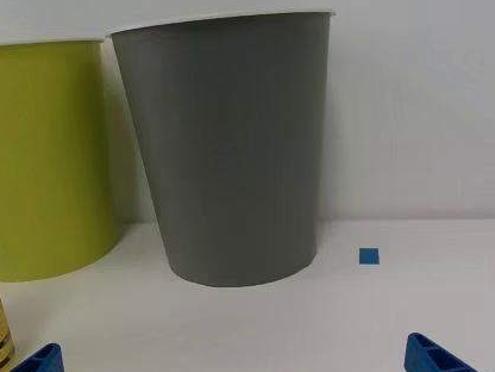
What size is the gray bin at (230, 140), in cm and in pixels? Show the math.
Physical size ≈ 22.7 cm
Opposite edges: (220, 18), (244, 285)
Size in pixels = √((244 - 220)² + (285 - 18)²) = 268 px
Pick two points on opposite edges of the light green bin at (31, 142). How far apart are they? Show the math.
Physical size ≈ 22.8 cm
Opposite edges: (21, 44), (40, 278)
Size in pixels = √((40 - 21)² + (278 - 44)²) = 235 px
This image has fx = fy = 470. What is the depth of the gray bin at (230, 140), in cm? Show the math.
Distance = focal length · physical size / size in pixels = 470 · 22.7 / 268 = 39.8 cm
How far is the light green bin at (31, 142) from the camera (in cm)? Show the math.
Distance = focal length · physical size / size in pixels = 470 · 22.8 / 235 = 45.6 cm
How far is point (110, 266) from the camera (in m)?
0.502
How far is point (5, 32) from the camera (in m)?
0.558
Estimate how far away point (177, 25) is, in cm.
33.8
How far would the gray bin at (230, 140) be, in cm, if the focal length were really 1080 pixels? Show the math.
Distance = focal length · physical size / size in pixels = 1080 · 22.7 / 268 = 91.5 cm
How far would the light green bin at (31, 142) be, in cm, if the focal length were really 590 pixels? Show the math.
Distance = focal length · physical size / size in pixels = 590 · 22.8 / 235 = 57.2 cm
